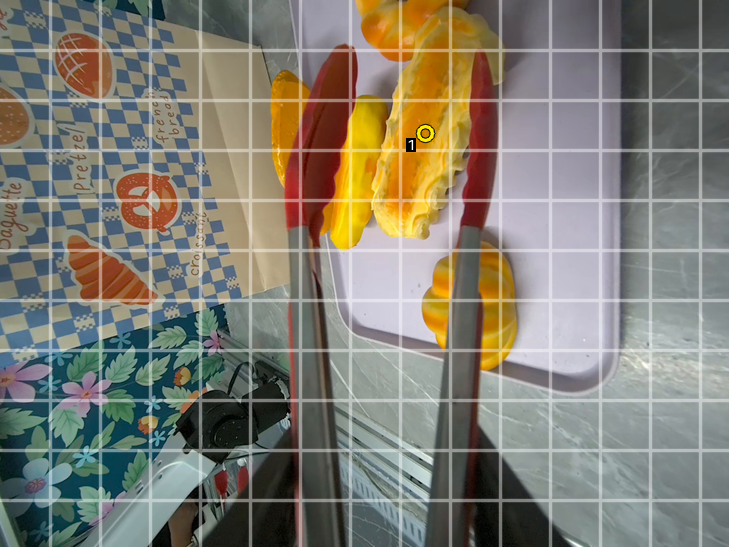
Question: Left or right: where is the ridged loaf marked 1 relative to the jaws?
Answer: right

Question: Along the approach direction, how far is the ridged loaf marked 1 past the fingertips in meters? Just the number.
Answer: 0.152

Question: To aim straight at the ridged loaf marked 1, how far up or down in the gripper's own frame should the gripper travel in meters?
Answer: 0.069 up

